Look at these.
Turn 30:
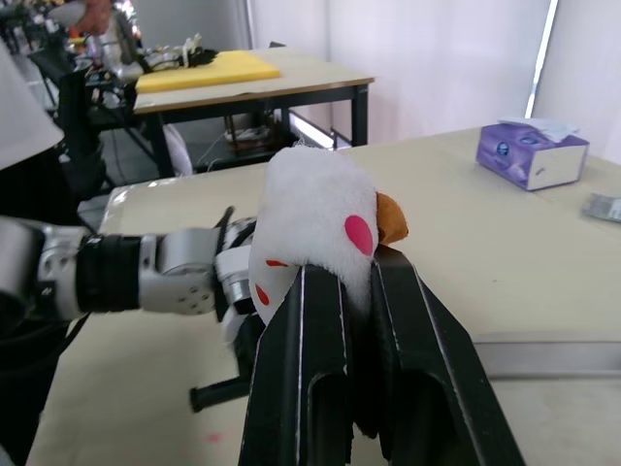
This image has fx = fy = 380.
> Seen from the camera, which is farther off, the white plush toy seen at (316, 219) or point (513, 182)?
Point (513, 182).
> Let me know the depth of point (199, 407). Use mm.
The depth is 236 mm.
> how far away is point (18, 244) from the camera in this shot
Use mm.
About 259 mm from the camera.
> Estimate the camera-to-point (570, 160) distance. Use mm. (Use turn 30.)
The camera is 532 mm from point (570, 160).
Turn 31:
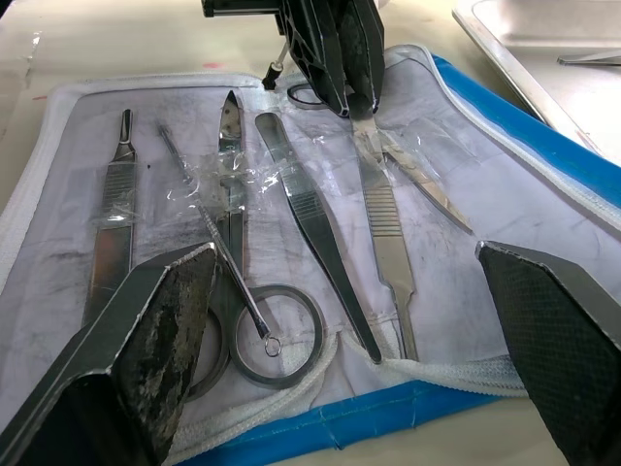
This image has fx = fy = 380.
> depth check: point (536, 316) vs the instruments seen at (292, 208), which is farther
The instruments seen at (292, 208) is more distant.
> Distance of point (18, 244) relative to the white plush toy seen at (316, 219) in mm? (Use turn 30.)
Just about 267 mm.
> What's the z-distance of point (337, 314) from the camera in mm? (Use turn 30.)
64 mm or so.
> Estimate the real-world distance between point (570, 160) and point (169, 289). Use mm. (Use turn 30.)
~559 mm
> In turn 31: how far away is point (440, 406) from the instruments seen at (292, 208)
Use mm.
Best guess: 67 mm.
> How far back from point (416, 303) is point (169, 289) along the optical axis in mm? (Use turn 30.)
Just about 214 mm.
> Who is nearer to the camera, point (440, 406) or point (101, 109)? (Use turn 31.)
Point (440, 406), by the look of it.
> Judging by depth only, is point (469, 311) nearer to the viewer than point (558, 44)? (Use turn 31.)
yes
